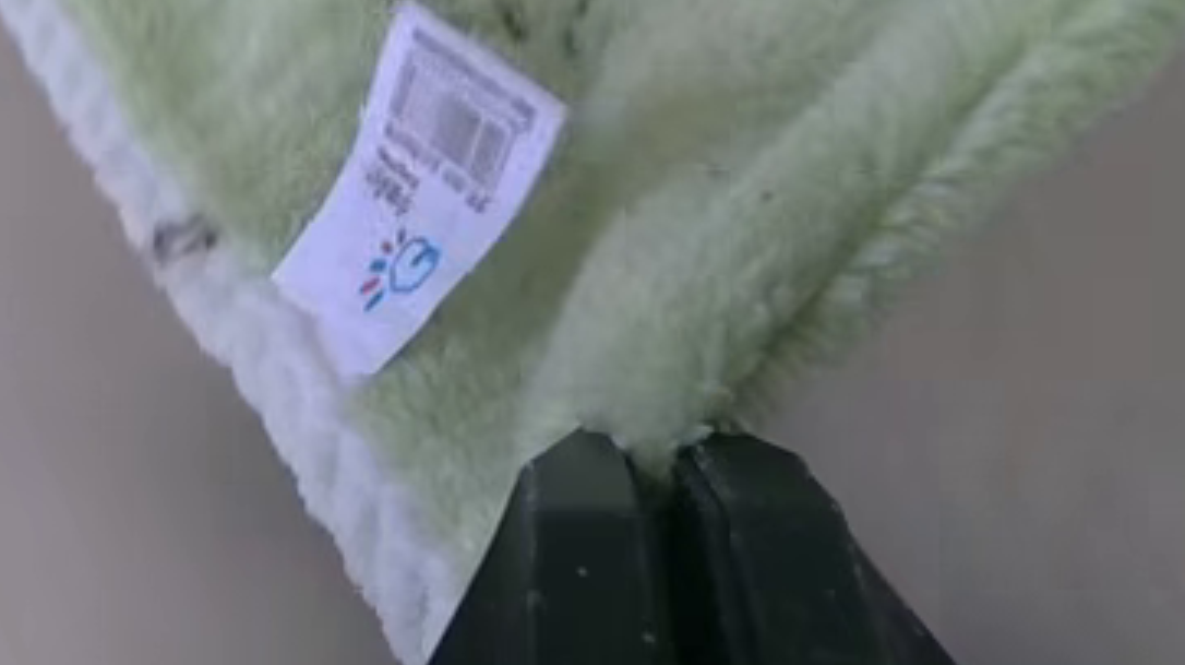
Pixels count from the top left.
i need the depth for the white care label
[A] 4.8 in [B] 3.0 in [C] 7.9 in [D] 1.8 in

A

Need to know how long the white care label is before moving on.
[A] 0.6 in [B] 1.4 in [C] 0.9 in [D] 2.1 in

B

